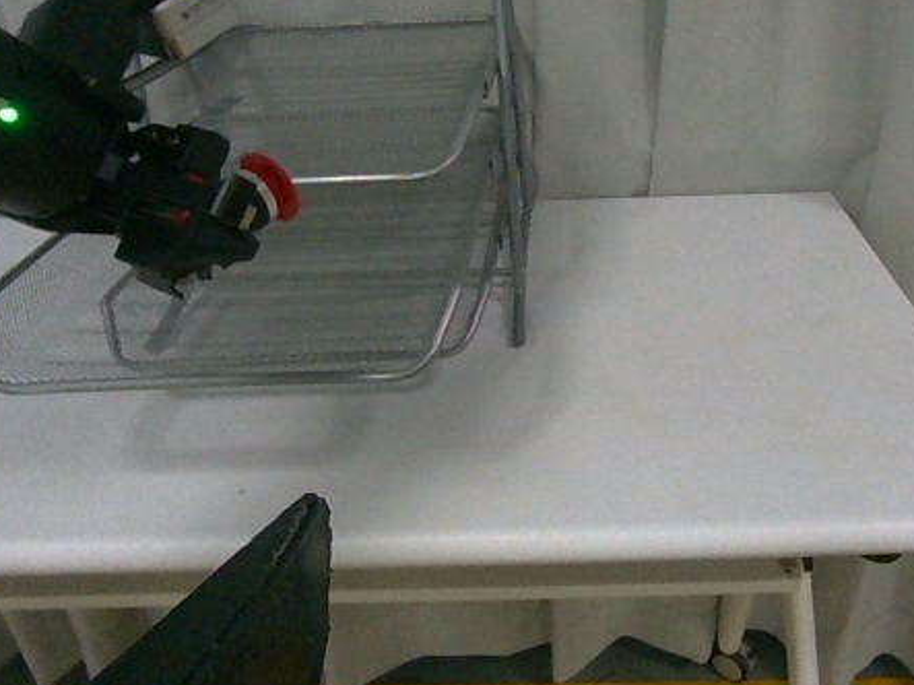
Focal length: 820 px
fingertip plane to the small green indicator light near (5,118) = 20.4 centimeters.
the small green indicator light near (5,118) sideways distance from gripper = Left: 20.5 centimeters.
